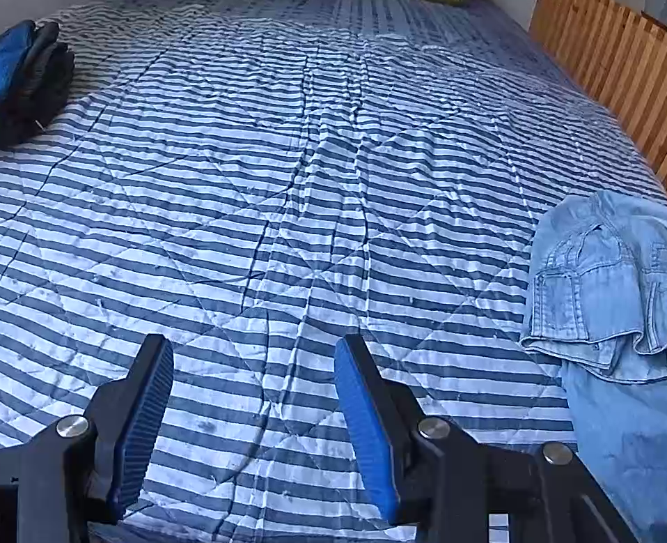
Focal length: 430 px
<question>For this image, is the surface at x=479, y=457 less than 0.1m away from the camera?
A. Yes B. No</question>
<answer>A</answer>
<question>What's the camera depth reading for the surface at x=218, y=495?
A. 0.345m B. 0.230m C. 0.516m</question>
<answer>B</answer>
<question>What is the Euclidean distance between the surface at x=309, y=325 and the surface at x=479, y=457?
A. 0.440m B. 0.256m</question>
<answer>B</answer>
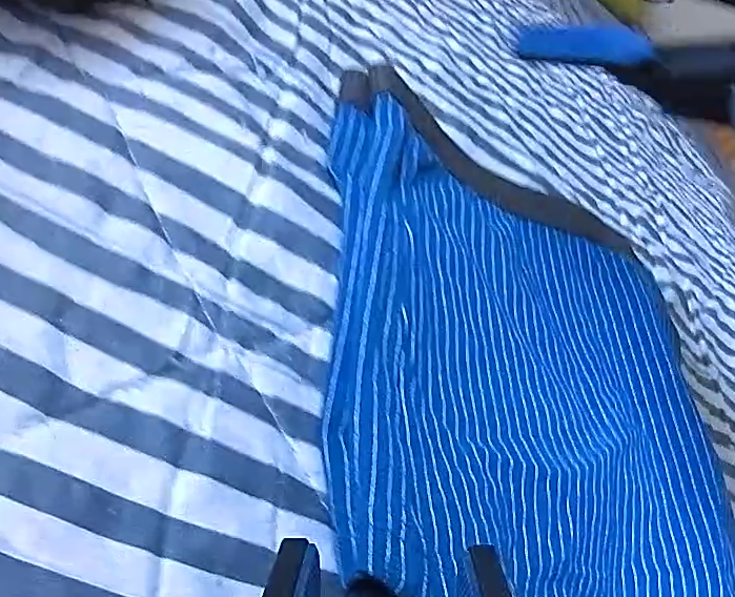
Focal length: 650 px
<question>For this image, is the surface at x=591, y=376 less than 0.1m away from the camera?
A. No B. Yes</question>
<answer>A</answer>
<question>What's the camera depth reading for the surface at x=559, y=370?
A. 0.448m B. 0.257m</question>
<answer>B</answer>
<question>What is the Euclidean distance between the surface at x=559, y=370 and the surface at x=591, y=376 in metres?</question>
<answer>0.020m</answer>
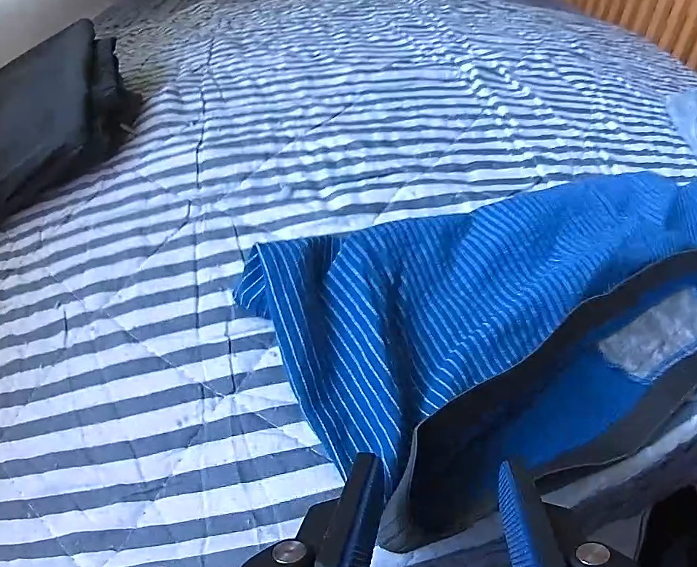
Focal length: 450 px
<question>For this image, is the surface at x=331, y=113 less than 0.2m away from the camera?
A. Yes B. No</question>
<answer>B</answer>
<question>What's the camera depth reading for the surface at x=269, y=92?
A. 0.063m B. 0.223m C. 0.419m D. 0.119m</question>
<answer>C</answer>
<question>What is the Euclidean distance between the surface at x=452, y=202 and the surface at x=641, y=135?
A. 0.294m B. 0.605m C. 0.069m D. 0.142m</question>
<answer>A</answer>
